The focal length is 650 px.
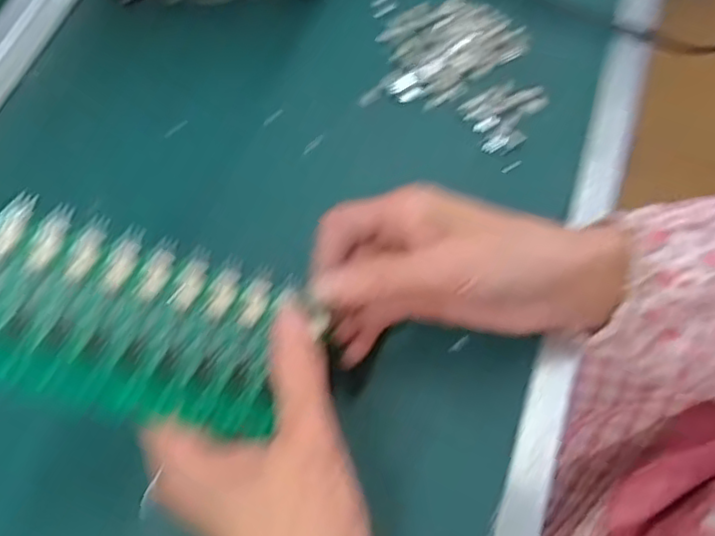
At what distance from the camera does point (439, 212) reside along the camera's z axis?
0.290 m

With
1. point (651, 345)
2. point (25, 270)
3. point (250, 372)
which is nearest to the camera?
point (25, 270)

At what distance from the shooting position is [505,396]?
0.334 meters

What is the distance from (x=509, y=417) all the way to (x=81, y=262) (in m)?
0.217

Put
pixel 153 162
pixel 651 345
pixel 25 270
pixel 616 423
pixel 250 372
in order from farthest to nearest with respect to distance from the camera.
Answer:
pixel 616 423
pixel 153 162
pixel 651 345
pixel 250 372
pixel 25 270

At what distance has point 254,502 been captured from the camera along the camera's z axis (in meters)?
0.237

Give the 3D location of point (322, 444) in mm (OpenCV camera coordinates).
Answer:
(-13, 65, 242)

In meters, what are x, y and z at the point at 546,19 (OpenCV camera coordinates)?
(0.121, -0.159, 0.412)

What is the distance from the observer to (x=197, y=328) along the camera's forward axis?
260 mm

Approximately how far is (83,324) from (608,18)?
0.359 metres

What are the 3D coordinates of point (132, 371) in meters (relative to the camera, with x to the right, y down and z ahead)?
(-0.086, 0.039, 0.246)

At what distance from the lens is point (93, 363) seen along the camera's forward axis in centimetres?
24.0

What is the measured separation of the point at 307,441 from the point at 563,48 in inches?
12.12

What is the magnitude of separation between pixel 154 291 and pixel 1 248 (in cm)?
5.7

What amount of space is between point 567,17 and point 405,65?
0.107 metres

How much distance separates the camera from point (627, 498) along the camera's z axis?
0.436 metres

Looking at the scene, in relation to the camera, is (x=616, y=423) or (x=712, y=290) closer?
(x=712, y=290)

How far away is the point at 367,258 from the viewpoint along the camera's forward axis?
0.286 m

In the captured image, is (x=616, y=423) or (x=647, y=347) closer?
(x=647, y=347)

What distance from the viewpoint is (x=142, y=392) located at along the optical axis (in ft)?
0.805

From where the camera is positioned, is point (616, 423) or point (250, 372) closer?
point (250, 372)

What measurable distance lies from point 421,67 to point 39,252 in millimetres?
263

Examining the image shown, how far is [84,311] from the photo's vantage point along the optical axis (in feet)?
0.795
